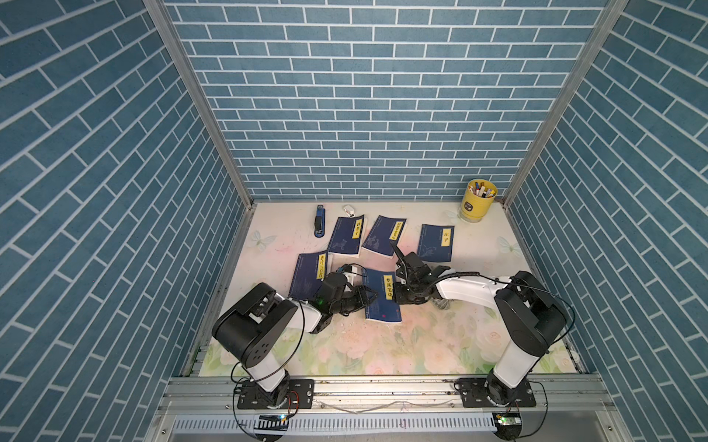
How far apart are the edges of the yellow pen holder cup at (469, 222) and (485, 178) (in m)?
0.191
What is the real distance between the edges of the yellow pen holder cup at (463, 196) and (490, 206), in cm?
12.2
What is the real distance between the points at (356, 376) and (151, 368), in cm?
53.8
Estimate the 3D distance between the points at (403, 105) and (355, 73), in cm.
19.2
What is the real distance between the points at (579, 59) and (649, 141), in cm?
35.2
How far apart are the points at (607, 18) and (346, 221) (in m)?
1.000
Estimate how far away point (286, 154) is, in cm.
107.2
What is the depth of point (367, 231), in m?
1.120
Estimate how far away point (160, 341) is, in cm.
73.6
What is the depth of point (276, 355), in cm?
82.0
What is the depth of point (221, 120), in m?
0.972
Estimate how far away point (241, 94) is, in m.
0.902
